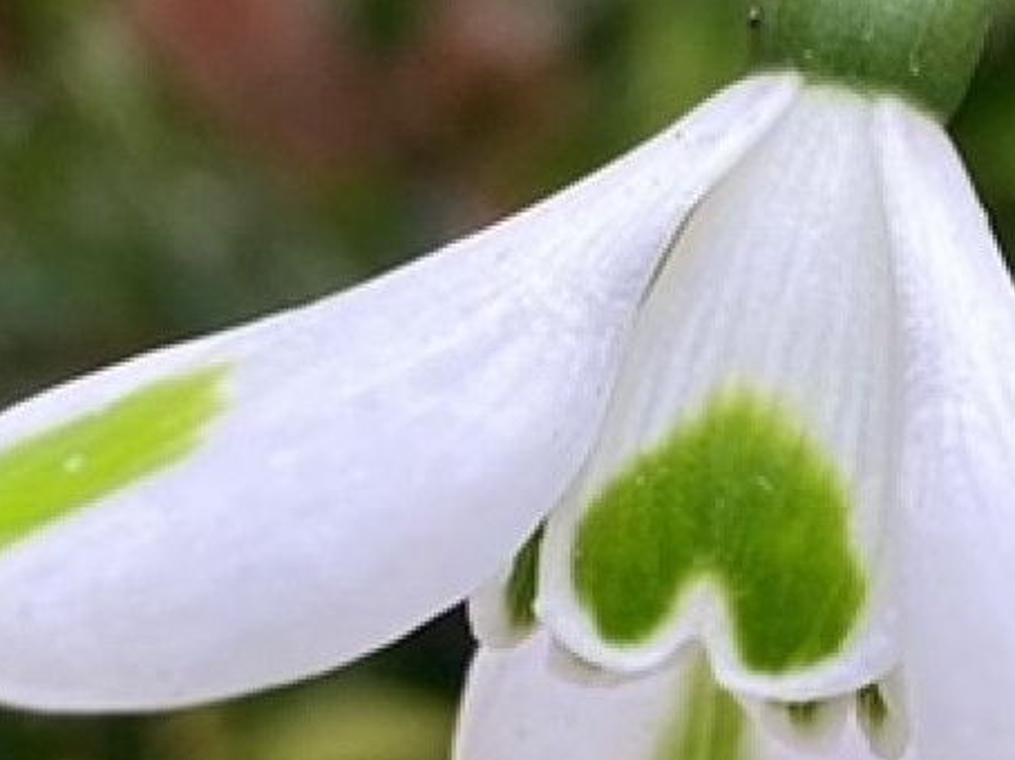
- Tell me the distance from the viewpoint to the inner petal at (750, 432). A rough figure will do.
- Close to 125mm.
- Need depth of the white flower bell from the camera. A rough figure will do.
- Maybe 125mm.
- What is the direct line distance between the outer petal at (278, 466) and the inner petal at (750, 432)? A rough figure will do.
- They're about 11mm apart.
